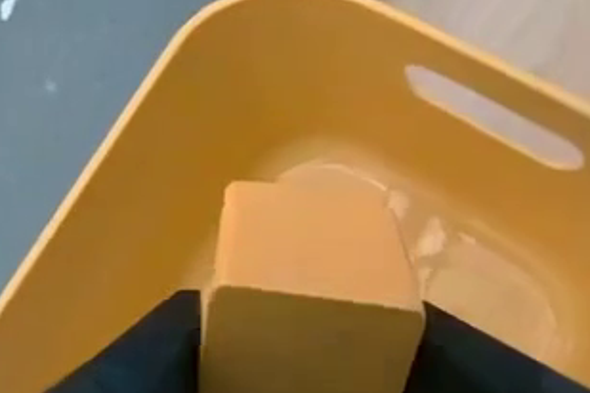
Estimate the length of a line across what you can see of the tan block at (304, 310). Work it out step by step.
True size ≈ 3.0 cm
Edges: (200, 299), (424, 323)
Size in the image = √((424 − 200)² + (323 − 299)²) = 225 px
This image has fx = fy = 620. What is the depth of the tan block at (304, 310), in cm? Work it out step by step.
Depth = focal length × true size / size in the image = 620 × 3.0 / 225 = 8.3 cm
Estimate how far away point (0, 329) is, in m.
0.148
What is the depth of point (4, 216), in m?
1.208
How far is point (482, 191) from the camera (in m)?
0.186
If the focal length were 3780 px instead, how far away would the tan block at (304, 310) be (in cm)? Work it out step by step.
Depth = focal length × true size / size in the image = 3780 × 3.0 / 225 = 50.4 cm
